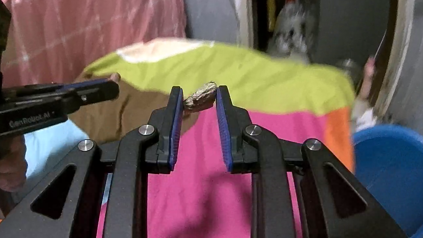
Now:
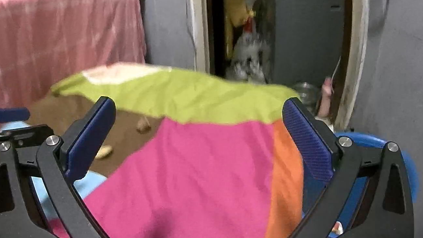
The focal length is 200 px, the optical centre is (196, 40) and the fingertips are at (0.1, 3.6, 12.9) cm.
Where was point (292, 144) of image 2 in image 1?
[346, 143]
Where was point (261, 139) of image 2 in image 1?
[312, 134]
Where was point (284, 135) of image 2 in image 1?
[338, 131]
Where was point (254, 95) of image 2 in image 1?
[305, 80]
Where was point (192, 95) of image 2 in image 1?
[236, 75]
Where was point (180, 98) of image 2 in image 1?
[223, 78]
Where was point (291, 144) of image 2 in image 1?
[344, 143]
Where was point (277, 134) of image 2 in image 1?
[330, 129]
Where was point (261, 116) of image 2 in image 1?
[313, 106]
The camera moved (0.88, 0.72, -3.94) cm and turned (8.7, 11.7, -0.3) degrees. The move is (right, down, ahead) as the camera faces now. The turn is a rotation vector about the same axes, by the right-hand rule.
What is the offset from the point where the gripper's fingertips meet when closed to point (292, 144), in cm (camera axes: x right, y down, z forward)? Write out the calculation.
Match in image 1: (346, 143)
Lens distortion: too large to triangulate
Depth by eye ≈ 18.8 cm
Right of the camera ≈ 11.1 cm
Down from the camera ≈ 12.0 cm
From the fingertips = (right, down, depth) − fingertips = (11.1, 12.0, 18.8) − (0.1, 3.6, 12.9) = (11.0, 8.4, 5.9) cm
If I closed now, would that point be between the fingertips? no
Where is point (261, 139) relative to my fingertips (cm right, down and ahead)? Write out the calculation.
Match in image 1: (312, 134)
Lens distortion: too large to triangulate
Depth by eye ≈ 21.5 cm
Right of the camera ≈ 8.1 cm
Down from the camera ≈ 12.2 cm
From the fingertips = (right, down, depth) − fingertips = (8.1, 12.2, 21.5) − (0.1, 3.6, 12.9) = (8.0, 8.6, 8.6) cm
If I closed now, would that point be between the fingertips? no
